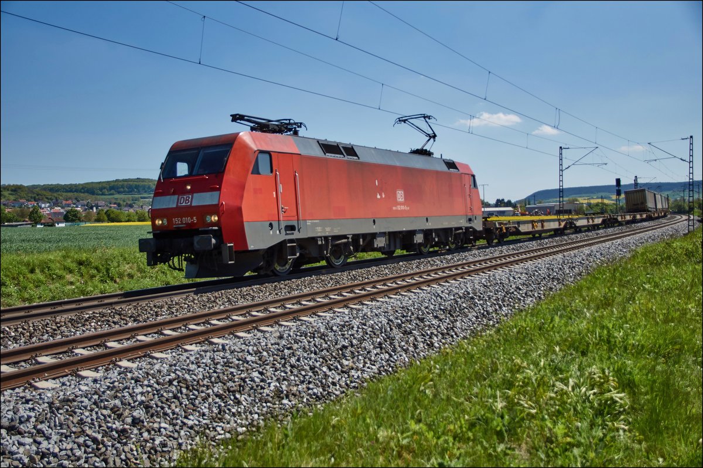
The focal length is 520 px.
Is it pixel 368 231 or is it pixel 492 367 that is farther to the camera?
pixel 368 231

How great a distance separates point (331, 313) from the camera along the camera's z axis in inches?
352

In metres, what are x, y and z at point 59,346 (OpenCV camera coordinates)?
(-3.92, 1.51, 6.92)

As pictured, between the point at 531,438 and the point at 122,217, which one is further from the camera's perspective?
the point at 122,217

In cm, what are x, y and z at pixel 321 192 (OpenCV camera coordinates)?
(-84, -117, 1434)

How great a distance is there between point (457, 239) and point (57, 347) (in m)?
18.0

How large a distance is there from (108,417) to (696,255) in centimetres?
1678

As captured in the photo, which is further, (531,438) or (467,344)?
(467,344)

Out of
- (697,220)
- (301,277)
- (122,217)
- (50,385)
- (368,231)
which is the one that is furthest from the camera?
(697,220)

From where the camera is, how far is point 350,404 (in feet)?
17.4

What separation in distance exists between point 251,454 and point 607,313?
6995mm

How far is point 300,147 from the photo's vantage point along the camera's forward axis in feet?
45.5

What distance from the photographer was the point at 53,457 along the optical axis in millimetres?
4176

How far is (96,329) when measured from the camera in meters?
8.29

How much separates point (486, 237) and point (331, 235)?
13.4 m

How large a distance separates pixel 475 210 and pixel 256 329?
1729 centimetres

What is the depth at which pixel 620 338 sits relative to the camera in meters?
7.20

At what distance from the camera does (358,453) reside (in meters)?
4.25

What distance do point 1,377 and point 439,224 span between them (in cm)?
1662

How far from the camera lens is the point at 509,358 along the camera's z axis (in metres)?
6.54

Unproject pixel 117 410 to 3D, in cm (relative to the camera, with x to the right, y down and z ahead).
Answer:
(-216, 163, 476)

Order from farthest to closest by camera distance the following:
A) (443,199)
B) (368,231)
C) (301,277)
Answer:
1. (443,199)
2. (368,231)
3. (301,277)

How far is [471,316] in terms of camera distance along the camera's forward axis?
9422 millimetres
